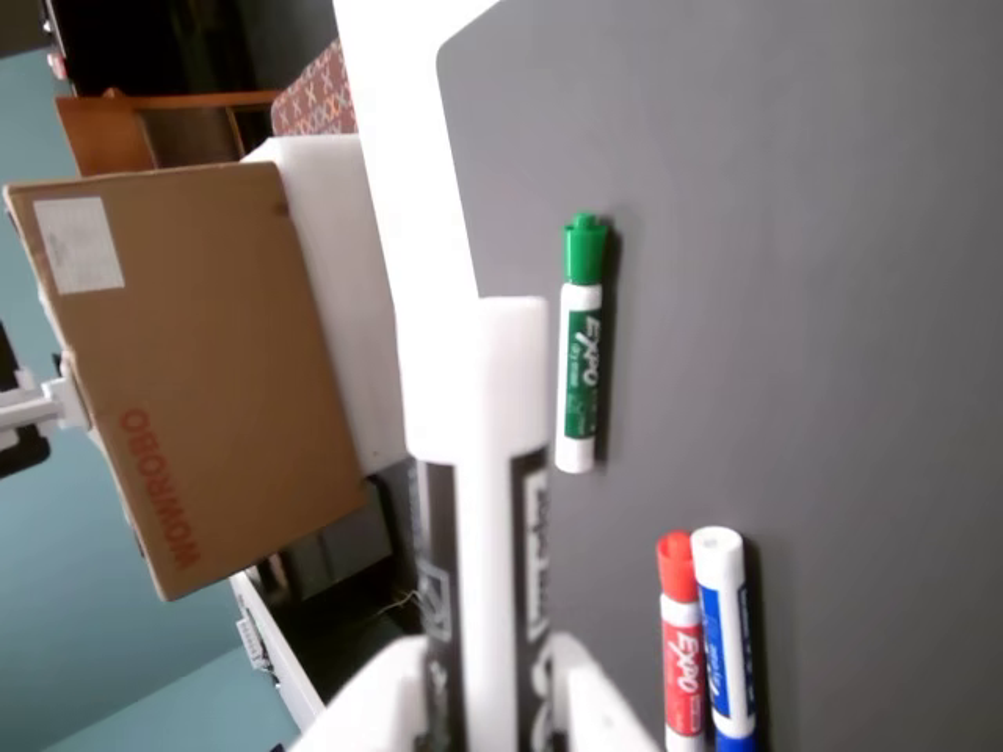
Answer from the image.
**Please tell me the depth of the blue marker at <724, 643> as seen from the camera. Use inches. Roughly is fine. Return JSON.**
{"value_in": 9}

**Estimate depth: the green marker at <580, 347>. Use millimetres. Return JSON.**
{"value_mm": 239}

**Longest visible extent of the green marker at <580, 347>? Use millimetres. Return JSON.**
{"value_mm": 121}

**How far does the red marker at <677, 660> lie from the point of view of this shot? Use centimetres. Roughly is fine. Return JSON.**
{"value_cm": 24}

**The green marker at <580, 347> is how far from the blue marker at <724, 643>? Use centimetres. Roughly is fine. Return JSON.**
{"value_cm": 13}

